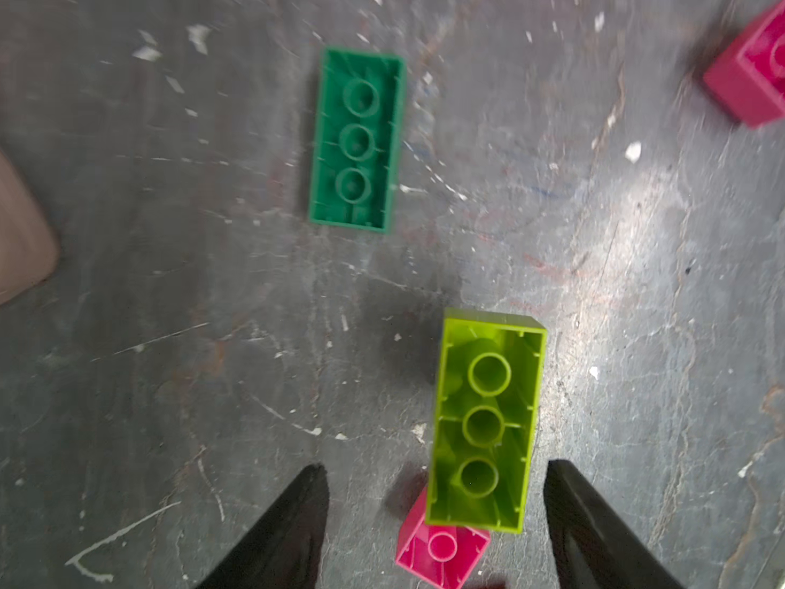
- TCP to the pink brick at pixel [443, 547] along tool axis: 31 mm
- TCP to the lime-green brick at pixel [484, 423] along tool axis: 23 mm
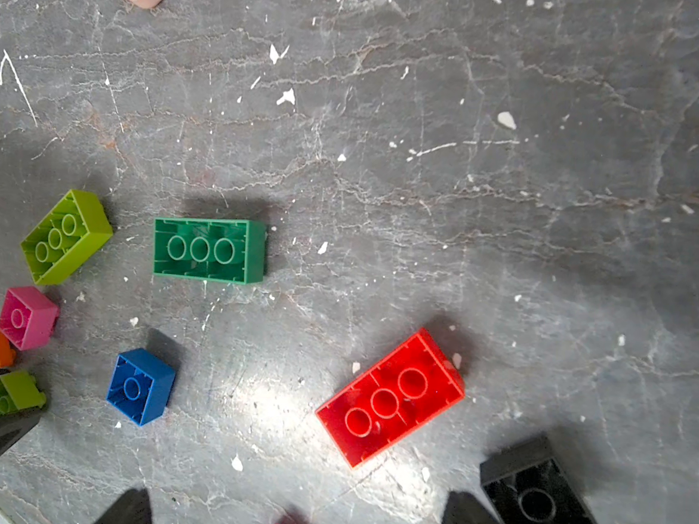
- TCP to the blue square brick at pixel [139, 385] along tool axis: 134 mm
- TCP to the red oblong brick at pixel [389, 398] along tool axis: 87 mm
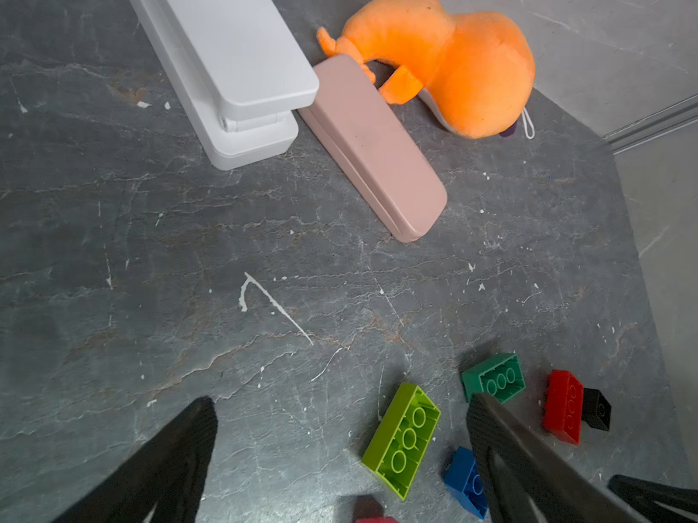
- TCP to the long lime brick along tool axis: 71 mm
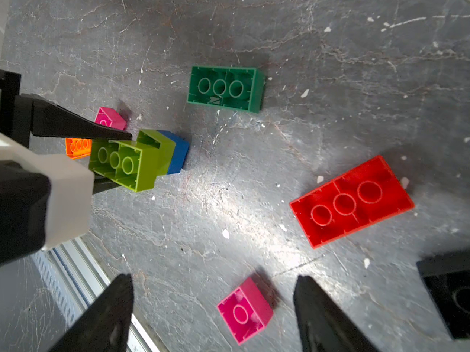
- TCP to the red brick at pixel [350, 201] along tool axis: 68 mm
